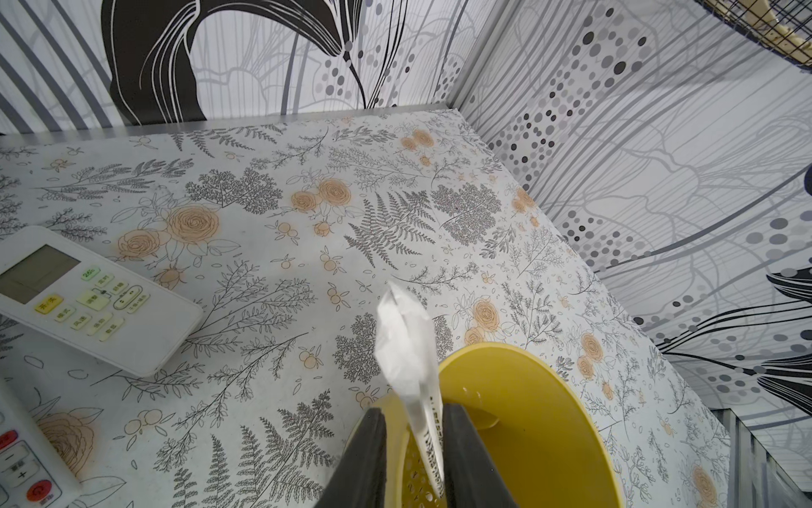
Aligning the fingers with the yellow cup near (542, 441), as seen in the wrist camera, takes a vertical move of 0.084 metres down.
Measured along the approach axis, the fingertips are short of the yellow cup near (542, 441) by 0.045 metres.
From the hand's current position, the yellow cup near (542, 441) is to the right.
